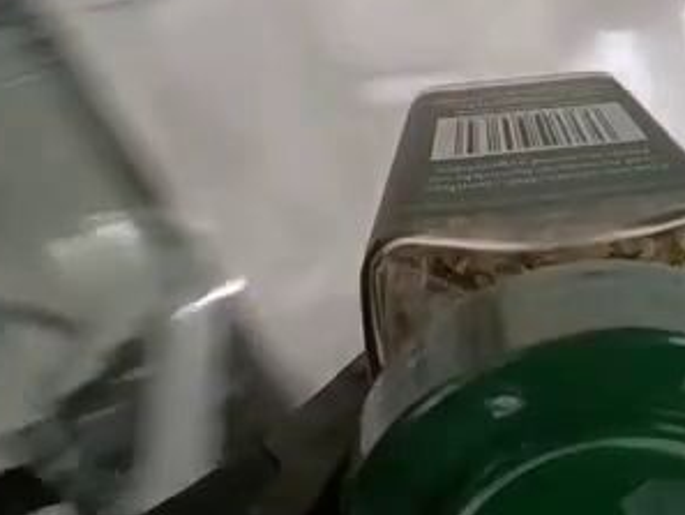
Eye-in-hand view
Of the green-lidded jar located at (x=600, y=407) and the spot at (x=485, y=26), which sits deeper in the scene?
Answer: the spot at (x=485, y=26)
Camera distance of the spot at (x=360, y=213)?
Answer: 31.0 centimeters
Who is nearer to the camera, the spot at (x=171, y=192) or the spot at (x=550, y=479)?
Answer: the spot at (x=550, y=479)
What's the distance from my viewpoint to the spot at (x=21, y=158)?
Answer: 37.0 centimeters
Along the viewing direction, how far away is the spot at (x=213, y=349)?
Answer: 35.2 centimeters
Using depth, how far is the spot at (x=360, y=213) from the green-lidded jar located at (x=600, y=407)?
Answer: 25.1 centimeters
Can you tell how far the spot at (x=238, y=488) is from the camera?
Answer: 6.8 centimeters
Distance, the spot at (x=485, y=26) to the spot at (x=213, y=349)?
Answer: 18.9 centimeters
